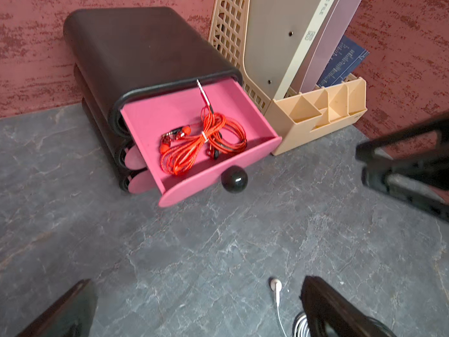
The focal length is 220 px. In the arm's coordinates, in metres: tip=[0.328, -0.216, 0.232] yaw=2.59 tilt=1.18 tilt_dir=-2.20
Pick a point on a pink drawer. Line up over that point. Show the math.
Pink drawer: at (186, 190)
Going straight down, the gripper lands at: (165, 335)
Error right in the image: about 0.002 m
Error up in the image: about 0.106 m
Image right, in the arm's axes = (cos(yaw), sin(yaw)) = (cos(2.59), sin(2.59)) = (-0.852, 0.524)
Image up, in the arm's axes = (-sin(yaw), cos(yaw)) = (-0.524, -0.852)
Move = error right * image right + error up * image up = 0.002 * (-0.852, 0.524) + 0.106 * (-0.524, -0.852) = (-0.057, -0.089) m
Goal = tip + move = (0.328, -0.216) + (-0.057, -0.089) = (0.271, -0.305) m
Distance to move = sqrt((-0.057)^2 + (-0.089)^2) = 0.106 m
Lined up before the move (within 0.02 m)? 0.106 >= 0.02, so no
